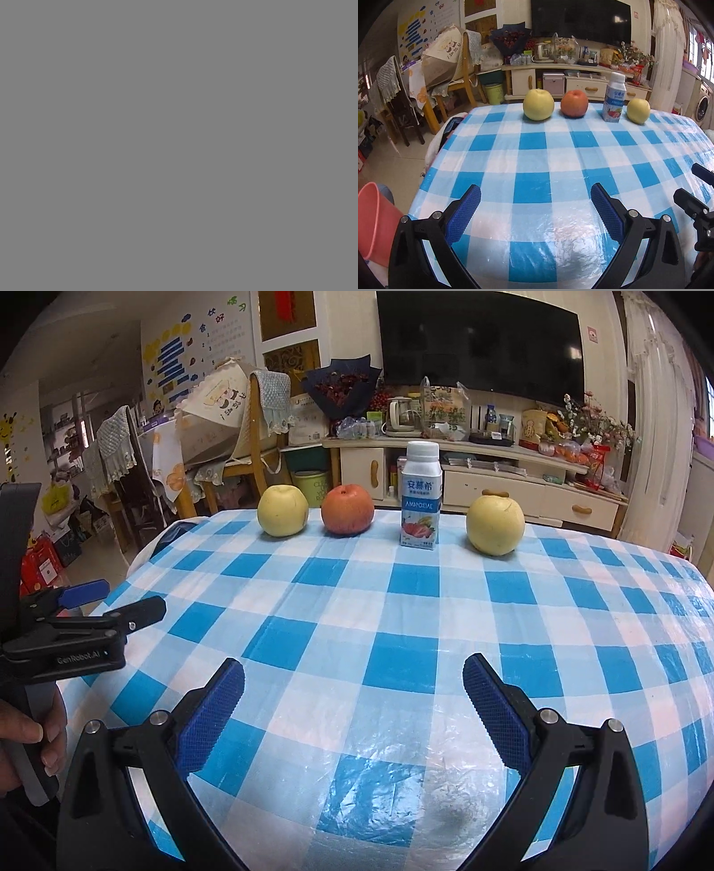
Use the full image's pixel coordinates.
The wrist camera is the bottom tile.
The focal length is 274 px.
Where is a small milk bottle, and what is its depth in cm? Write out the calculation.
Location: (420, 495)
Endpoints: (400, 494), (442, 494)
Apparent size = 442 - 400 = 42 px
Real size ~ 5.0 cm
Depth = focal length * real size / apparent size = 274 * 5.0 / 42 = 32.6 cm
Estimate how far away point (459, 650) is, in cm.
21.4
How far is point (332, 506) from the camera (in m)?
0.370
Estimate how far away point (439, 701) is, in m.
0.178
